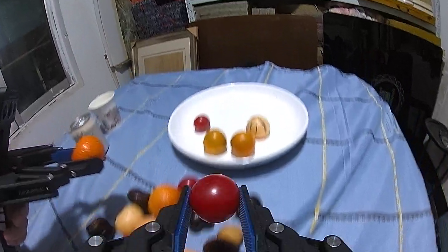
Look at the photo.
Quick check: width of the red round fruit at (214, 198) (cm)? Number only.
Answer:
2.8
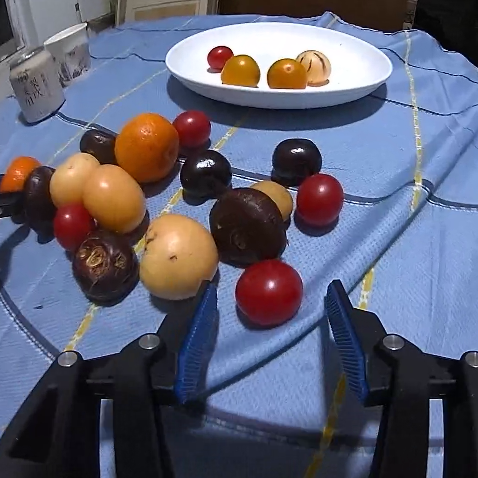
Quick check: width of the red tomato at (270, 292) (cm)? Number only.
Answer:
3.1
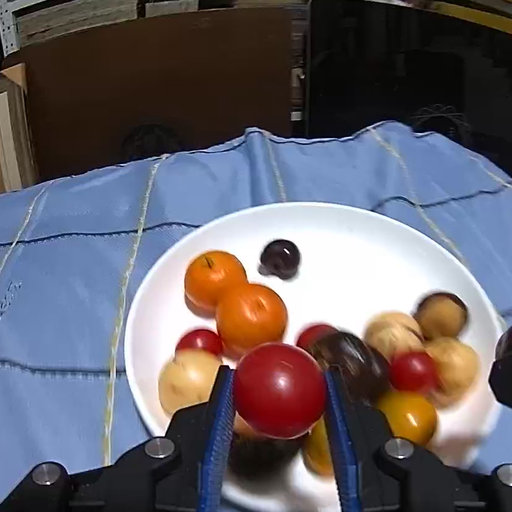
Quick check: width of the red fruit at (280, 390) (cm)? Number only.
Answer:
2.8
